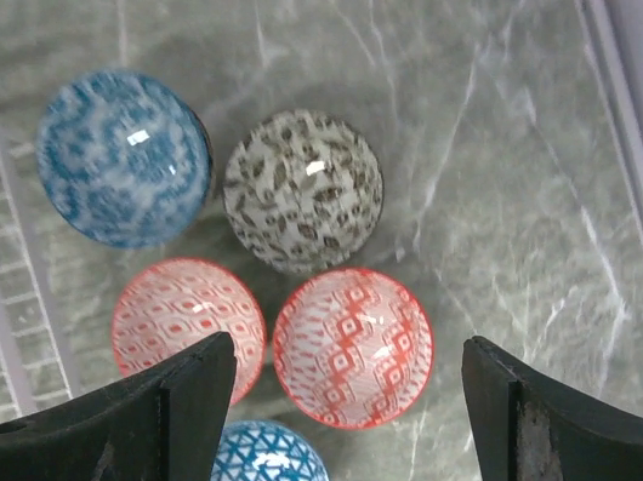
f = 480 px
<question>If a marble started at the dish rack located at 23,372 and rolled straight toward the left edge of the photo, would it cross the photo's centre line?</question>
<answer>no</answer>
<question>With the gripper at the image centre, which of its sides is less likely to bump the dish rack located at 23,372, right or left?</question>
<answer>right</answer>
